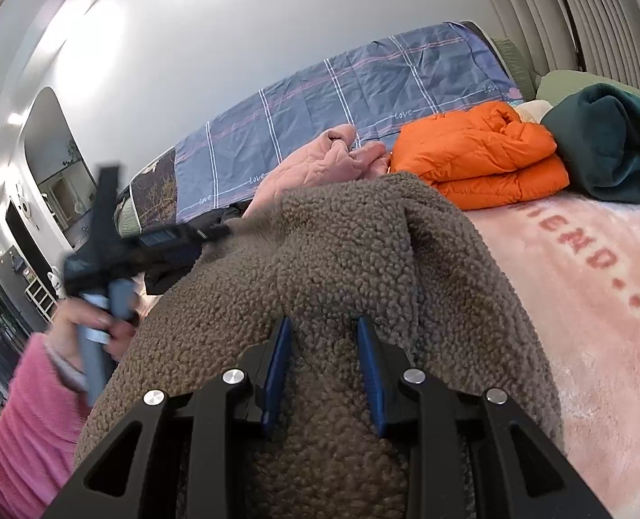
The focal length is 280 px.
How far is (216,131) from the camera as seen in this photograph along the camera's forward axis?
44.25 inches

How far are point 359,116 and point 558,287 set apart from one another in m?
0.96

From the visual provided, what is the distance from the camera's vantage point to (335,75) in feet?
3.07

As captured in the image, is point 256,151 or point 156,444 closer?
point 156,444

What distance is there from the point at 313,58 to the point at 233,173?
25.33 inches

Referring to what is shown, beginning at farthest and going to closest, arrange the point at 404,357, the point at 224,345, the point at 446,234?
1. the point at 446,234
2. the point at 224,345
3. the point at 404,357

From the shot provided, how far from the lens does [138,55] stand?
102.7 centimetres

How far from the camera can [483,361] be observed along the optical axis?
0.338 ft

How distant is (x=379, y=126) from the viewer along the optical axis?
904mm

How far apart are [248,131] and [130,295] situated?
1040 millimetres

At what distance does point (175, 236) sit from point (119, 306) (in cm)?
9.2

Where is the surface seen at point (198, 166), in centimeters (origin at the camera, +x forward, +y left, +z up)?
(116.1, 57.3, 43.2)

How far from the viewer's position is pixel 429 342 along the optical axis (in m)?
0.12

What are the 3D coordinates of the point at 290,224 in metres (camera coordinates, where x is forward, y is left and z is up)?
(0.167, 0.018, 0.021)

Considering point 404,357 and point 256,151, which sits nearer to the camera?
point 404,357

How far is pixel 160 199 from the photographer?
128.8 centimetres

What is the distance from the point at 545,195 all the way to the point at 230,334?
1.055ft

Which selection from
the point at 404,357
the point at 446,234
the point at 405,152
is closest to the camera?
the point at 404,357

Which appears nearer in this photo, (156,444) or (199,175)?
(156,444)

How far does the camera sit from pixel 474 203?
0.27 meters

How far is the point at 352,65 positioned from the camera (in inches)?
35.79

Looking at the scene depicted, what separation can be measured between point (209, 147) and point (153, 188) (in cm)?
44.7

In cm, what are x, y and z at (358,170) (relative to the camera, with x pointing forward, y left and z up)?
(32.8, -4.7, 11.0)
